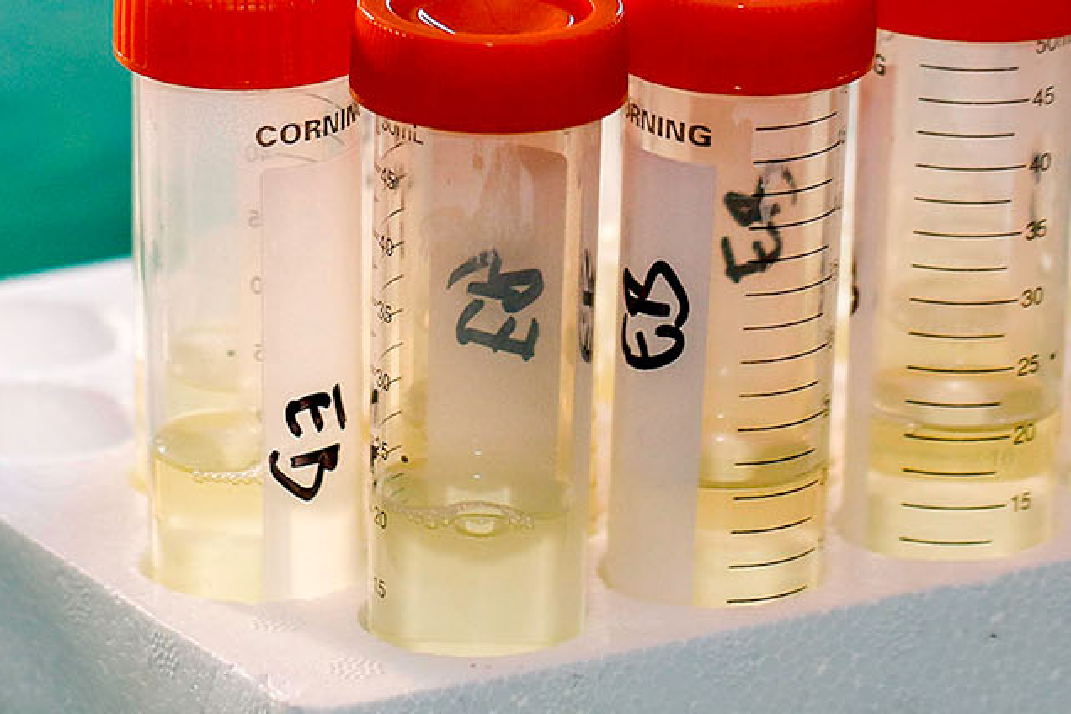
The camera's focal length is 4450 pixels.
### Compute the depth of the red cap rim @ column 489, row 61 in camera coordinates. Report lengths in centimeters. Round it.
56 centimeters.

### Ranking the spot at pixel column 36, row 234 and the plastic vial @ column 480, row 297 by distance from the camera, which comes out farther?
The spot at pixel column 36, row 234.

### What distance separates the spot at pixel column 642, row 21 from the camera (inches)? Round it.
23 inches.

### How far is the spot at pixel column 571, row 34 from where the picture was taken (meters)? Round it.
0.56 meters.

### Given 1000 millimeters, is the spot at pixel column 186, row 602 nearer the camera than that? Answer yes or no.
Yes.

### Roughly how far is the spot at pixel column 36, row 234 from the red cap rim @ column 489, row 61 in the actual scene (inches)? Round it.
12 inches.

